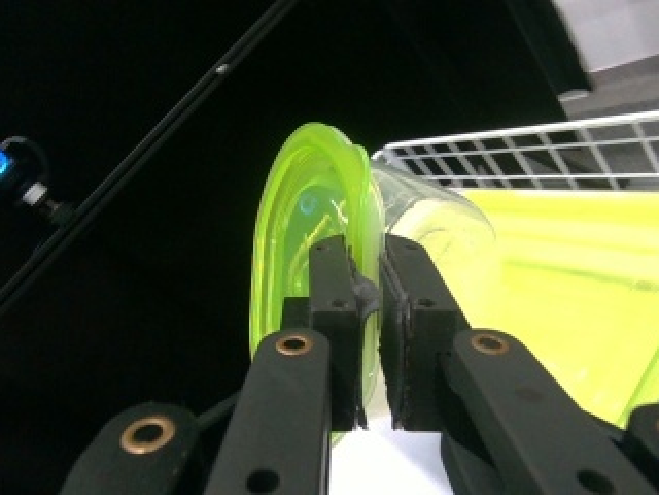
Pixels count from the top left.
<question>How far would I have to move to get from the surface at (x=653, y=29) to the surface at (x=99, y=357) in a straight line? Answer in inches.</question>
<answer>Approx. 77.9 inches.</answer>
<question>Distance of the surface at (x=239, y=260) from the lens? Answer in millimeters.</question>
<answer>Approx. 1270 millimeters.</answer>
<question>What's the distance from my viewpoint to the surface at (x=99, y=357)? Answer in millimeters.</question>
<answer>Approx. 1118 millimeters.</answer>
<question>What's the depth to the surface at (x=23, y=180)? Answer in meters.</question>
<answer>Approx. 0.982 meters.</answer>
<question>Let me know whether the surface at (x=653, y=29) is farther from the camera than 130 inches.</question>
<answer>No.</answer>
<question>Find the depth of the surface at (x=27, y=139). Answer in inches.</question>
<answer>Approx. 38.3 inches.</answer>
